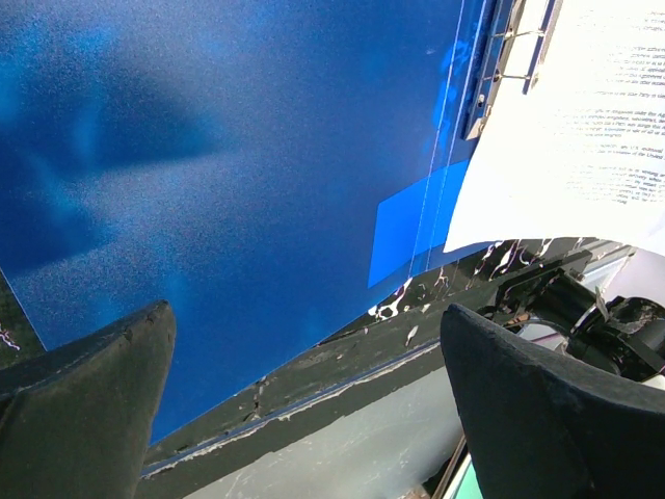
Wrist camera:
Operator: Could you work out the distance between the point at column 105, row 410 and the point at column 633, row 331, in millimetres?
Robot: 512 mm
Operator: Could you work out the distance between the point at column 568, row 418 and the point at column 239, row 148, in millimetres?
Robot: 167 mm
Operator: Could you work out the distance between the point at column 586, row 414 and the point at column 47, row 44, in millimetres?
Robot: 174 mm
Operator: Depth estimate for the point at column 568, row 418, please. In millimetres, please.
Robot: 77 mm
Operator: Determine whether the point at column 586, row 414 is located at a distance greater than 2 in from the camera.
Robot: yep
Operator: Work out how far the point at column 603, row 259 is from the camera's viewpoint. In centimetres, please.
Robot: 66.9 cm
